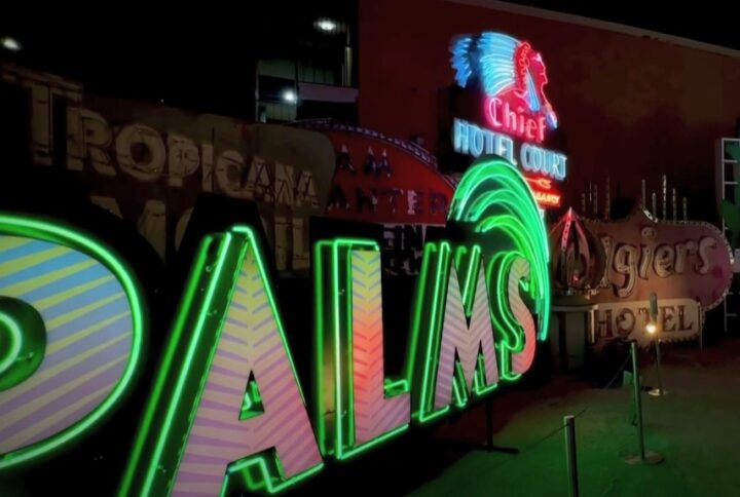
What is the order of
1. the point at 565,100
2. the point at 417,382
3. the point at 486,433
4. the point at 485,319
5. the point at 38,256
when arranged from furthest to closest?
the point at 565,100
the point at 486,433
the point at 485,319
the point at 417,382
the point at 38,256

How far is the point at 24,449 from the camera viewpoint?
2375mm

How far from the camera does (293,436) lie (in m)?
3.64

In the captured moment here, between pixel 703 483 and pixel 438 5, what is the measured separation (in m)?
10.1

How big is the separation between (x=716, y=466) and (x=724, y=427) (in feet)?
5.44

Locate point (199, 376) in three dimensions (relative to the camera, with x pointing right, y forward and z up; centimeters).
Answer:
(-82, 300, -62)

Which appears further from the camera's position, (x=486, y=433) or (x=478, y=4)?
(x=478, y=4)

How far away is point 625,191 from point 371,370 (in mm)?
13201

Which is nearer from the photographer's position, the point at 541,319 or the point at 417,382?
the point at 417,382

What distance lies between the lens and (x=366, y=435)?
4.30m

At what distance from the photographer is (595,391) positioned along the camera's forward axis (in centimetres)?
955

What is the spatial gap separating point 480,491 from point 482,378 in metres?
1.01

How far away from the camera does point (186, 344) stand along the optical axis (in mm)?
2955

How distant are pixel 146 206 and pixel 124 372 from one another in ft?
14.7

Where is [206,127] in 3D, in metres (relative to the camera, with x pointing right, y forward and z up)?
(-1.87, 7.12, 1.38)

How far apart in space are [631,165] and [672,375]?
6648 millimetres

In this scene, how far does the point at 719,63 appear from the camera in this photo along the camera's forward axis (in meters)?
17.2

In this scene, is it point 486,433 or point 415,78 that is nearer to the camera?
point 486,433

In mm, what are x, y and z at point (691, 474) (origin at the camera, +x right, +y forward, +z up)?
(2982, 5789, -2104)

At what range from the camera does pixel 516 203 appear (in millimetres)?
7004

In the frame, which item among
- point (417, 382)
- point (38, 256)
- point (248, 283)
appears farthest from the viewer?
point (417, 382)

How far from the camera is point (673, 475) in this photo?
18.9 ft

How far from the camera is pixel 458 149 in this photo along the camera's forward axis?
10.9 meters
